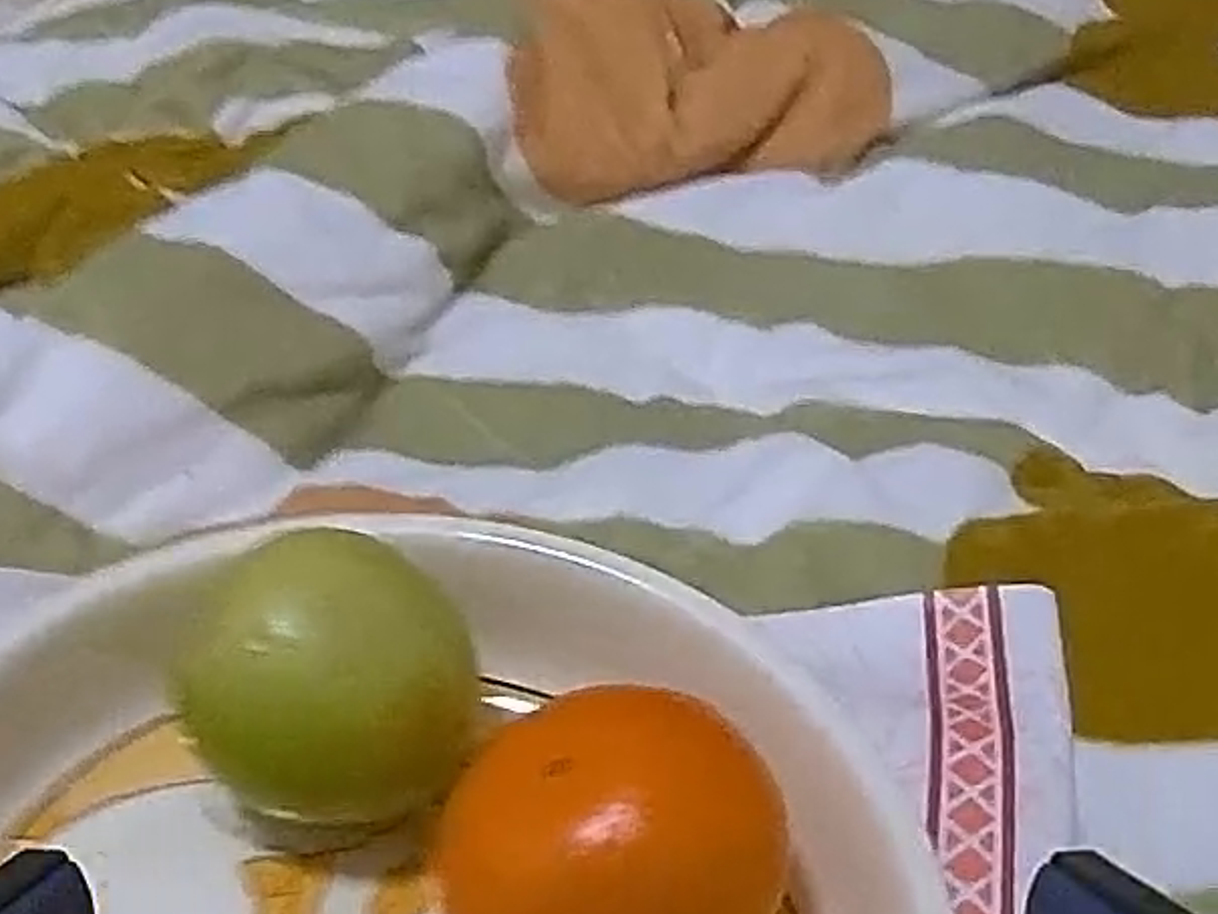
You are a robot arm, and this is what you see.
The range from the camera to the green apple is 25.8 cm.
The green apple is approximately 5.4 cm in width.
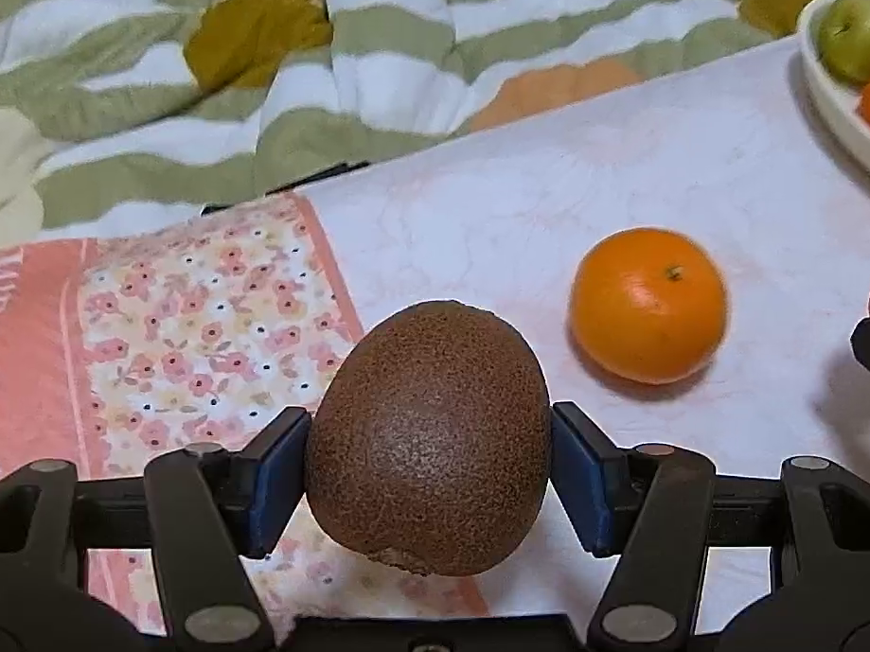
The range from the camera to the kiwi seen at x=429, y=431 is 13.1 cm.
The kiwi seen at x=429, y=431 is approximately 4.8 cm in width.
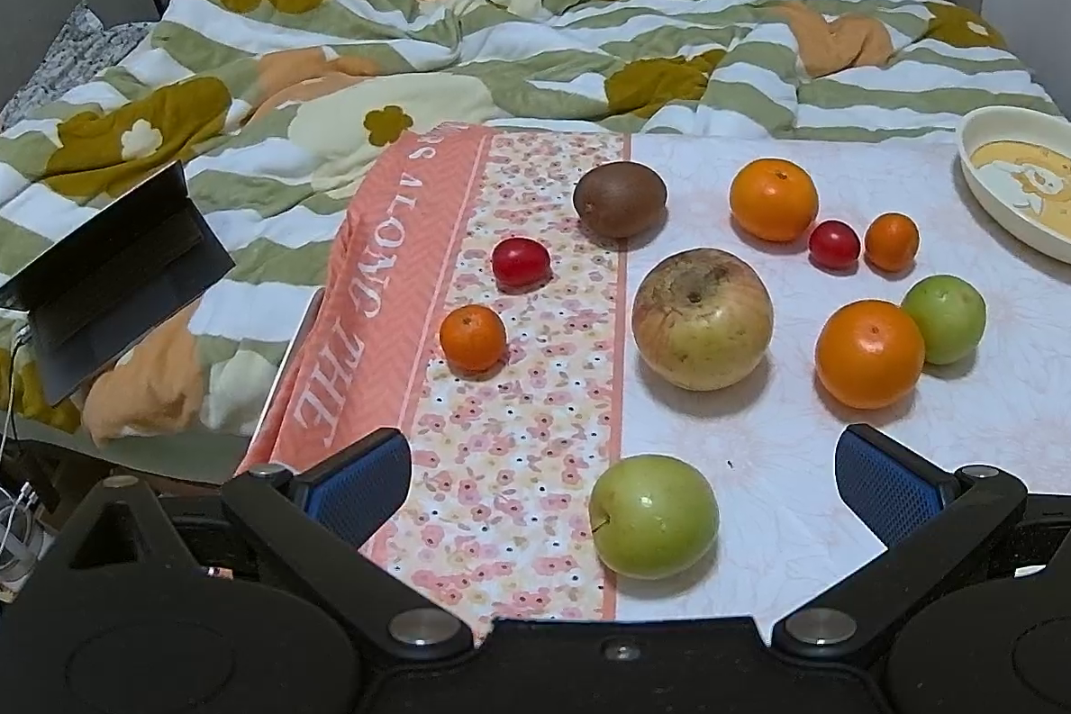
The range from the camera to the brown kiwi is 42.0 cm.
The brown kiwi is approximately 5.9 cm in width.
